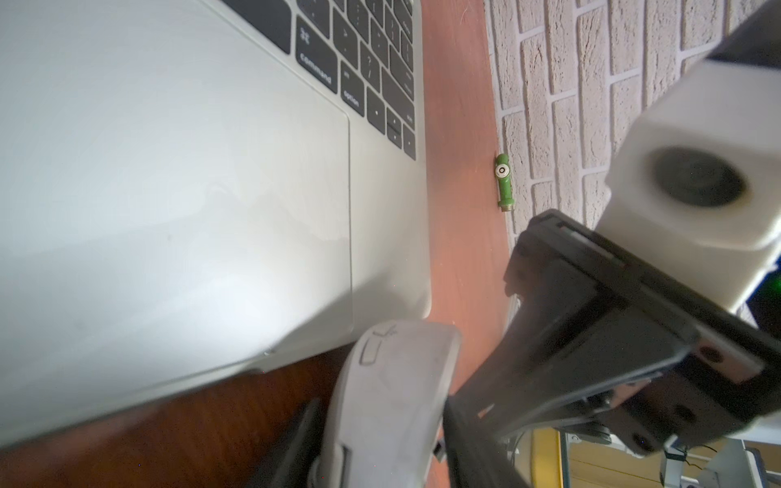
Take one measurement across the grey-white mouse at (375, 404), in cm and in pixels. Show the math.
Physical span ≈ 3.3 cm
Opposite edges: (332, 394), (441, 421)
Span in the image = √((441 − 332)² + (421 − 394)²) = 112 px
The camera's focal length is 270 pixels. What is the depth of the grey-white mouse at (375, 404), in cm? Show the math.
Depth = focal length × physical span ÷ span in the image = 270 × 3.3 ÷ 112 = 8.0 cm
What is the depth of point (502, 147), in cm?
59.3
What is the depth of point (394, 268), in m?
0.152
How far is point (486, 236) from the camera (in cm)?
39.5
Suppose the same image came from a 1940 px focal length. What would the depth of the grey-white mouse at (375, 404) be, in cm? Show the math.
Depth = focal length × physical span ÷ span in the image = 1940 × 3.3 ÷ 112 = 57.2 cm
